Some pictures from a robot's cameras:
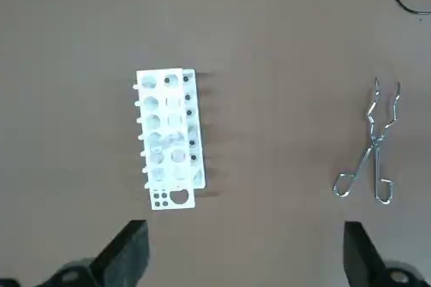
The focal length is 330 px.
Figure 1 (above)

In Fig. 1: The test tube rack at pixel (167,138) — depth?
51.6 cm.
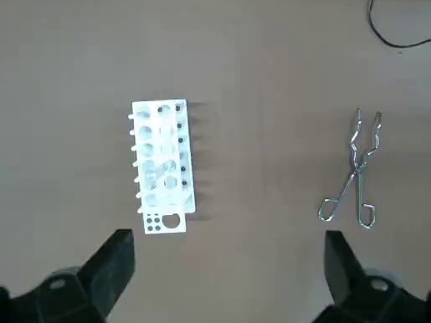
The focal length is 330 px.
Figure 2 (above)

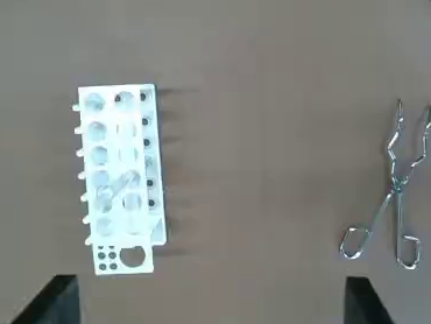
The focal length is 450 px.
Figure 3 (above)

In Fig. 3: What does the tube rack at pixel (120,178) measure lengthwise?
22.0 cm.
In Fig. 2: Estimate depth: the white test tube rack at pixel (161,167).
53.0 cm.
